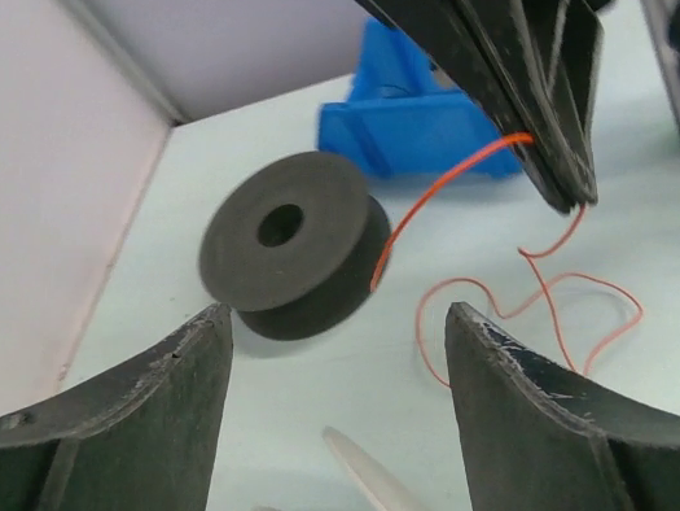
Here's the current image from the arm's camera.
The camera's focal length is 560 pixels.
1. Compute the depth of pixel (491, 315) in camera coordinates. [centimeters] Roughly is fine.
It's 49 centimeters away.
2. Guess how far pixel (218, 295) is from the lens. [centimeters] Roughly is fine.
Maybe 56 centimeters.
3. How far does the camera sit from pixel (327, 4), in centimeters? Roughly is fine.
The camera is 78 centimeters from pixel (327, 4).
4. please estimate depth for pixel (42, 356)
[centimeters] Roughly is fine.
Estimated at 70 centimeters.
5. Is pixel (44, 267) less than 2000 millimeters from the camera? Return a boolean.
true
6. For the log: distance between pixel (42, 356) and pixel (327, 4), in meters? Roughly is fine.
Around 0.60 meters, point to point.
